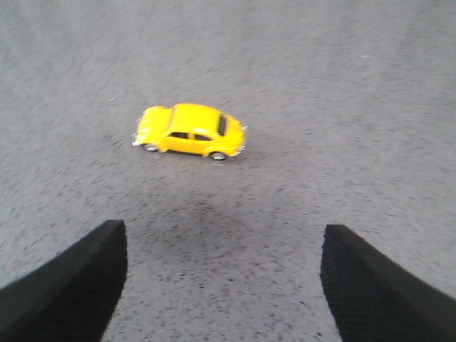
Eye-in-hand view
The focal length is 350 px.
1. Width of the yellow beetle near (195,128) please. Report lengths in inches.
I'd put it at 2 inches.
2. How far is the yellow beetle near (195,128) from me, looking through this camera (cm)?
Somewhere near 33 centimeters.
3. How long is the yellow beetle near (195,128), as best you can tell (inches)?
Roughly 4 inches at its longest.
